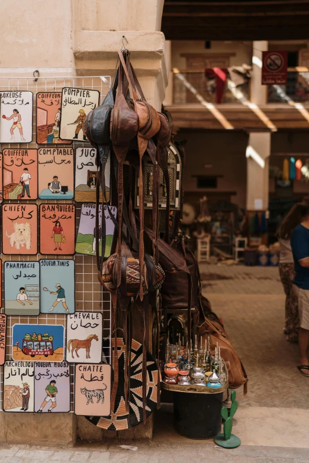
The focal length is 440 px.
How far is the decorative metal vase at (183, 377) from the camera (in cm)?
326.4
